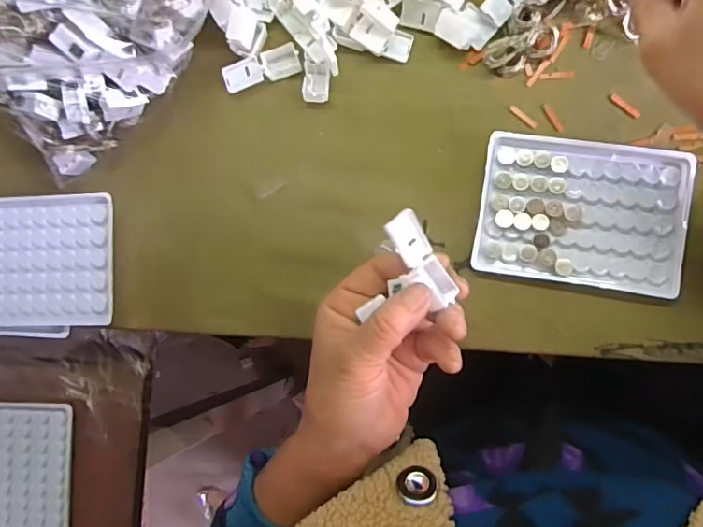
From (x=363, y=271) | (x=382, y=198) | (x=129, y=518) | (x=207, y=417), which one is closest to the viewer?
(x=363, y=271)

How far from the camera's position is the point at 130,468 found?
434 millimetres

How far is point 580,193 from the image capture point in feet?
1.158

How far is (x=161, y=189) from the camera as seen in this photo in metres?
0.402

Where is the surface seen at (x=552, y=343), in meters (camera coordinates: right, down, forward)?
(0.133, 0.053, 0.354)

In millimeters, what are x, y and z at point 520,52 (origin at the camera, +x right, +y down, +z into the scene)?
(113, -141, 364)

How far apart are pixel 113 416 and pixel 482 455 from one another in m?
0.299

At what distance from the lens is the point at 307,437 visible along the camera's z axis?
0.318 m

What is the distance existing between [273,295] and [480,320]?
0.145 meters

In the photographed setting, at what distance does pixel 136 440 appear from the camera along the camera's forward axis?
17.16 inches

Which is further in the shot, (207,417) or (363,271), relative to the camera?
(207,417)

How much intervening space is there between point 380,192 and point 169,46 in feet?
0.548

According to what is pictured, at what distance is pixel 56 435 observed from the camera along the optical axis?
1.447ft

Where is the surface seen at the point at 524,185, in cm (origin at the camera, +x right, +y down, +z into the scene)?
(11.5, -5.1, 35.6)

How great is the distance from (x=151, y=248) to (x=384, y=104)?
19.8cm

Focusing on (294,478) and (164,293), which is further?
(164,293)

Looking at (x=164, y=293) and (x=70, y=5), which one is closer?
(x=70, y=5)

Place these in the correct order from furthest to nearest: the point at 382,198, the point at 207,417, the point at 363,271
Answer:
the point at 207,417 → the point at 382,198 → the point at 363,271

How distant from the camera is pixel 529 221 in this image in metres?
0.353

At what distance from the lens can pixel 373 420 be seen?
11.94 inches

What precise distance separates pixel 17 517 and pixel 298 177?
0.359 metres

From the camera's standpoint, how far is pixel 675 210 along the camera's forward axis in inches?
13.58

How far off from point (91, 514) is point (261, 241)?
0.263m
